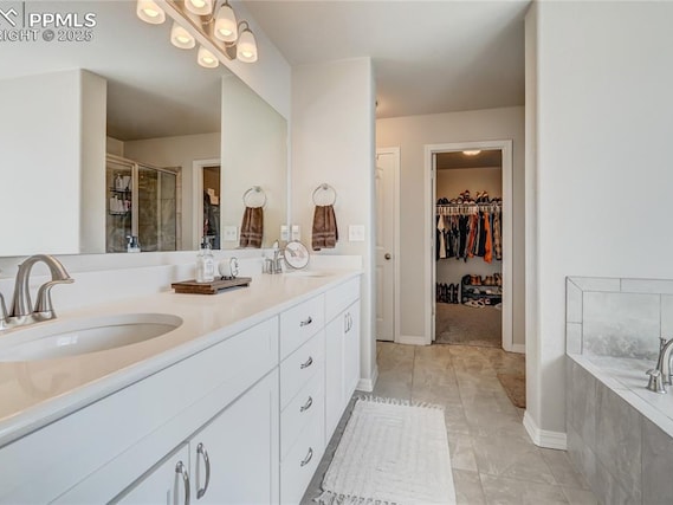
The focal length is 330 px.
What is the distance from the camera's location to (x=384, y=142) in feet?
12.0

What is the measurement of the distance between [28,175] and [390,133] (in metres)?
3.29

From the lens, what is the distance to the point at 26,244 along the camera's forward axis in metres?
0.89

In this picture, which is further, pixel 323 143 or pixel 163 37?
pixel 323 143

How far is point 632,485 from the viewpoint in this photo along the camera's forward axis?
120 cm

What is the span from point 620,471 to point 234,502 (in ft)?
4.56

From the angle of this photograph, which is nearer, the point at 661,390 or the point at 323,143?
the point at 661,390

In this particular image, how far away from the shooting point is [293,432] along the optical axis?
46.2 inches

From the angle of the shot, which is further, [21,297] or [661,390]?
[661,390]

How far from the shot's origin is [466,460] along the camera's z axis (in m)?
1.63

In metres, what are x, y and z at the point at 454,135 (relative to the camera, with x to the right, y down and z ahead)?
(1.22, -1.21, 3.49)

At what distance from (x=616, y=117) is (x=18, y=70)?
241cm

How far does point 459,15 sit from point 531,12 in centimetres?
38

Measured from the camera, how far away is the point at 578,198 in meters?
1.75

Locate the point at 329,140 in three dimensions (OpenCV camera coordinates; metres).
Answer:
(-0.06, -0.84, 2.50)

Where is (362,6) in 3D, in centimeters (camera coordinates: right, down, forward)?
(15, -142, 193)

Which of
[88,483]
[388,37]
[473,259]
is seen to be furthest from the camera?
[473,259]

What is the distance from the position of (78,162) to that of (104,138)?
0.15 meters

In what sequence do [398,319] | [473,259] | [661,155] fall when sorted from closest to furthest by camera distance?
[661,155] → [398,319] → [473,259]

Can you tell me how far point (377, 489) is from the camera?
1.42 meters

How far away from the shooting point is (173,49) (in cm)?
143

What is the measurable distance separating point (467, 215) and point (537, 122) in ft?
12.8

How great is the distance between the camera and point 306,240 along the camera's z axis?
2.55m
